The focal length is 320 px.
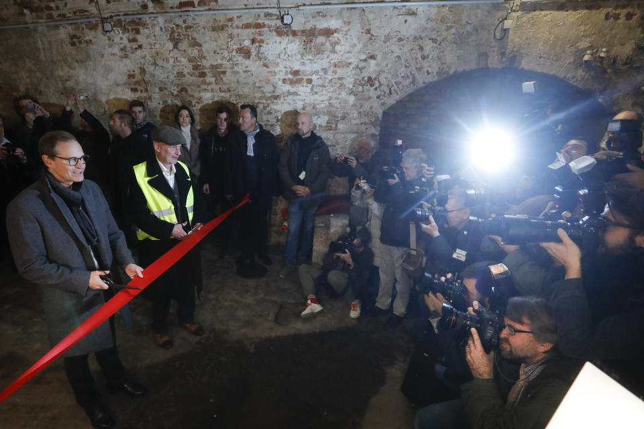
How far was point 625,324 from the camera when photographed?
1651mm

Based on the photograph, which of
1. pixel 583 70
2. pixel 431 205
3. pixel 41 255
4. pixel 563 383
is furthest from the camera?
pixel 583 70

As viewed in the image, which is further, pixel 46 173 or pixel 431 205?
pixel 431 205

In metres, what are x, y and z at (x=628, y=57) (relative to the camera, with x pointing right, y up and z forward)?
(3.49, 1.79, 3.70)

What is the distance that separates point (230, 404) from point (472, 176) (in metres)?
3.07

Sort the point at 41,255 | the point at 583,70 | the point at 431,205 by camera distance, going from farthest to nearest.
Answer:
the point at 583,70, the point at 431,205, the point at 41,255

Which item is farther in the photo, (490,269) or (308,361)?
(308,361)

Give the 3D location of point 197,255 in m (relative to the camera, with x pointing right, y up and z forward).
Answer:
(-1.29, -0.43, 3.36)

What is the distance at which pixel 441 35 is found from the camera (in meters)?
4.05

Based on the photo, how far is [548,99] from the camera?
4359mm

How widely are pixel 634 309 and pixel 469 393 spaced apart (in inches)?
38.2

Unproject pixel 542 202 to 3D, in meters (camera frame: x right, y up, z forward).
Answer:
(2.11, 0.12, 3.10)

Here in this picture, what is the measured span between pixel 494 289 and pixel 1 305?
17.0 ft

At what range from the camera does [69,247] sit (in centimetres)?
213

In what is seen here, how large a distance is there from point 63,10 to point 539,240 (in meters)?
6.35

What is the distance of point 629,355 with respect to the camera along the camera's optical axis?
1.64 meters

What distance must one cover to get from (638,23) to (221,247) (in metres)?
5.89

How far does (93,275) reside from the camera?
216 cm

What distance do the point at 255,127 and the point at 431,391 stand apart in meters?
3.53

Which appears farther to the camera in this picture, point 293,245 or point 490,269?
point 293,245

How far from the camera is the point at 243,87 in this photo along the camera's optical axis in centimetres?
460

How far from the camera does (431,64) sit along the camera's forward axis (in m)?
4.16

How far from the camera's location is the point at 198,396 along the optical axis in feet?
8.99
